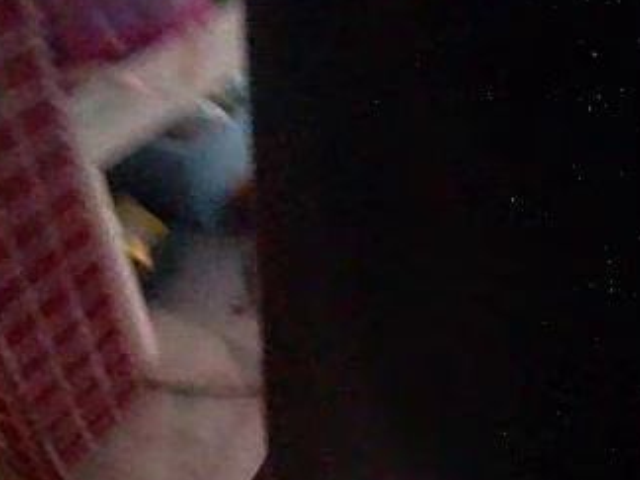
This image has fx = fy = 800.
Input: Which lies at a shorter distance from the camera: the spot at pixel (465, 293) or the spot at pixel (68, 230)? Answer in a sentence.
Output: The spot at pixel (465, 293) is nearer.
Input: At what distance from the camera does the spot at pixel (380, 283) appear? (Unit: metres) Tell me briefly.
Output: About 0.06 m from the camera.
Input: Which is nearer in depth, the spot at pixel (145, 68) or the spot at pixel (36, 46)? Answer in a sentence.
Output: The nearer one is the spot at pixel (36, 46).
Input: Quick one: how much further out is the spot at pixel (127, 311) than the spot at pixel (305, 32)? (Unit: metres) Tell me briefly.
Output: Around 0.90 m, I think.
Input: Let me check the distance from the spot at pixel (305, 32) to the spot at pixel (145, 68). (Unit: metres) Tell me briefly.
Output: Straight line: 0.90 m.
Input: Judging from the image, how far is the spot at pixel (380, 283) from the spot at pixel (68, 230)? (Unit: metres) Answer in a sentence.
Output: I get 0.83 m.
